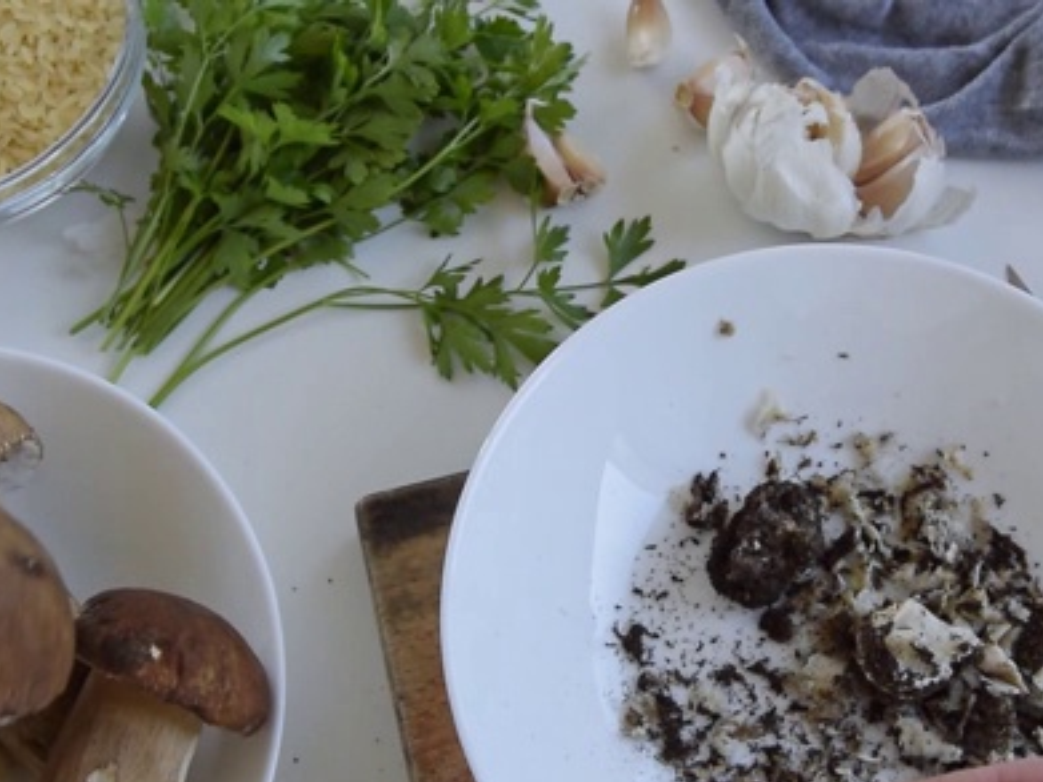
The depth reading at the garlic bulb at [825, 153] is 55.0 centimetres.
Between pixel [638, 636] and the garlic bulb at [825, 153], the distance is 13.4 centimetres.
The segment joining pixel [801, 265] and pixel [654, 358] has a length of 4.1 centimetres.
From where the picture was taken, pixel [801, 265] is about 52.2 centimetres away.
